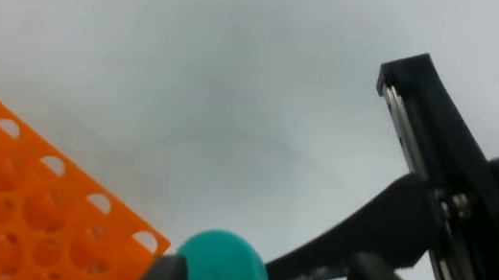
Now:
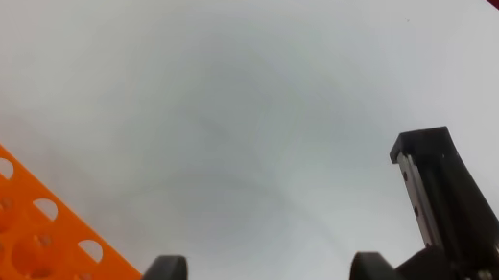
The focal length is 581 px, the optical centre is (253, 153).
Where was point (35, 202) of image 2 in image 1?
[41, 160]
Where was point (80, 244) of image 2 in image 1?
[87, 197]
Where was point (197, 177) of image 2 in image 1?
[203, 130]
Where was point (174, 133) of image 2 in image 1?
[178, 87]
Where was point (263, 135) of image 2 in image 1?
[268, 84]
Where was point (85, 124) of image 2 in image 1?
[89, 82]
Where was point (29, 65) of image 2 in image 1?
[29, 27]
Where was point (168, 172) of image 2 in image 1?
[174, 125]
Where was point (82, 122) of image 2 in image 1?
[85, 80]
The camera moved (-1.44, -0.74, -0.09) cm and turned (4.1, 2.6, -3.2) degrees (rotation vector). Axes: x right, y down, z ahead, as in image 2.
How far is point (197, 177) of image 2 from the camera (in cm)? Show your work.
Match in image 1: (203, 130)
Lens distortion: small
Without the rotation = (203, 130) rotated by (-4.1, -2.6, 3.2) degrees = (177, 168)
Disparity in x = 177 − 197 = -20 px
Pixels from centre = 177 − 253 = -76 px
Depth = (focal length × move right − pixels from centre × move ahead) / disparity = (581 × (-1.44) − (-76) × (-0.09)) / (-20) = (-836.64 − 6.84) / (-20) = -843.48 / (-20) = 42.2 cm
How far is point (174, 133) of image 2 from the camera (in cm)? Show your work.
Match in image 1: (178, 87)
Lens distortion: small
Without the rotation = (178, 87) rotated by (-4.1, -2.6, 3.2) degrees = (154, 124)
Disparity in x = 154 − 174 = -20 px
Pixels from centre = 154 − 253 = -99 px
Depth = (focal length × move right − pixels from centre × move ahead) / disparity = (581 × (-1.44) − (-99) × (-0.09)) / (-20) = (-836.64 − 8.91) / (-20) = -845.55 / (-20) = 42.3 cm
